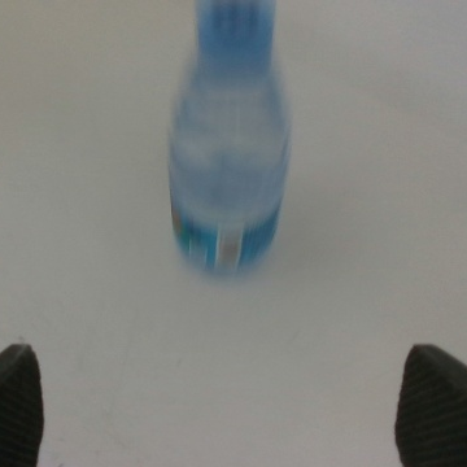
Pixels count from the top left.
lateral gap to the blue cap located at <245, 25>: right by 1.5 cm
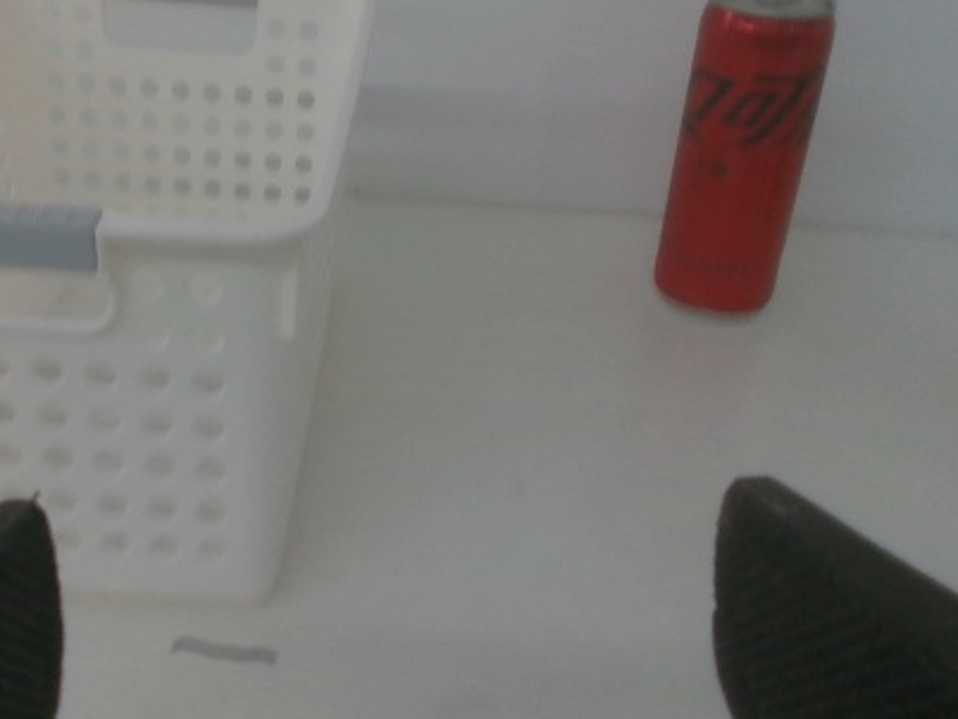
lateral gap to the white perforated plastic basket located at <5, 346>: left by 9.7 cm
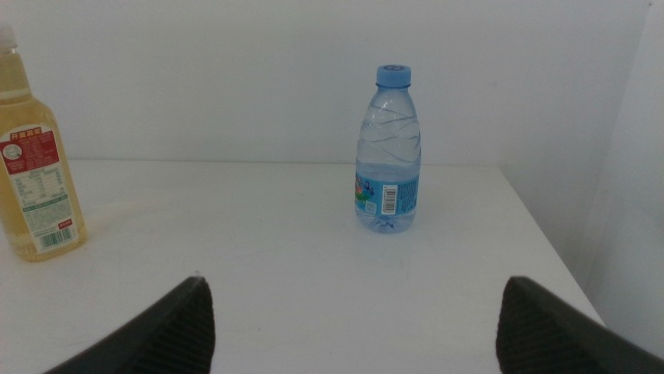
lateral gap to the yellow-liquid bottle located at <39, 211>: left by 26.5 cm
